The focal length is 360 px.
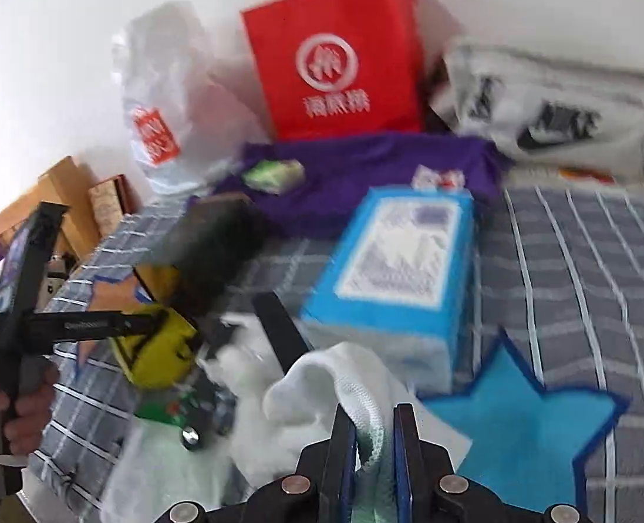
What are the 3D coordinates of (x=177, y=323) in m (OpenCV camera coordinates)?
(-0.129, 0.050, 0.299)

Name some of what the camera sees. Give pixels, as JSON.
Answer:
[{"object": "white glove", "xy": [332, 387]}]

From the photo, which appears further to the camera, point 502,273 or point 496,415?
point 502,273

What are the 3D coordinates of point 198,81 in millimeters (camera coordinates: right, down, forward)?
(-192, -276, 479)

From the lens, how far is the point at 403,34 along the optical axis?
1.319 ft

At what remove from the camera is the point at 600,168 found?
1.227 feet

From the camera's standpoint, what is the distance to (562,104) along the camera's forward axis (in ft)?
1.171

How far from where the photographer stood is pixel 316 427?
0.144 metres

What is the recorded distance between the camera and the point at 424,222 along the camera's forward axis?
0.837ft

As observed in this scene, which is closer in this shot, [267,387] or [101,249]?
[267,387]

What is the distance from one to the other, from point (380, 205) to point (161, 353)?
21.4cm

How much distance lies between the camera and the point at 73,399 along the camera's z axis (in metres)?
0.283

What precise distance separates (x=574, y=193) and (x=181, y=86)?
54.5 centimetres

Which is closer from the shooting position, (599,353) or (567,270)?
(599,353)

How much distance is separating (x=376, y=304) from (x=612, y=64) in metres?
0.466

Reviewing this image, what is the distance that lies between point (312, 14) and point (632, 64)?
438 millimetres

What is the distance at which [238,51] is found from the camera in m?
0.590

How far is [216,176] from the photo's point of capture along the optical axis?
0.568m
